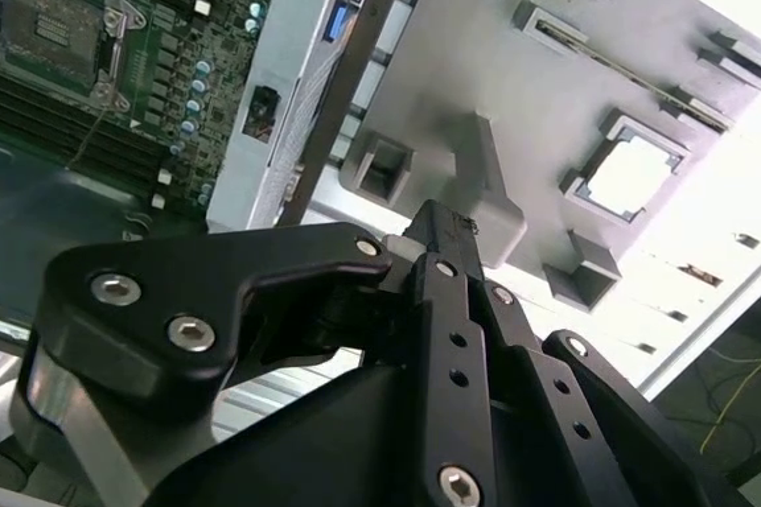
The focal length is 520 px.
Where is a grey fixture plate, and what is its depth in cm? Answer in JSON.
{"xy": [461, 62], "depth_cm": 32.9}
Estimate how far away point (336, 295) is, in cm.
10.5
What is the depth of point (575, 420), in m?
0.085
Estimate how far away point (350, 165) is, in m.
0.371
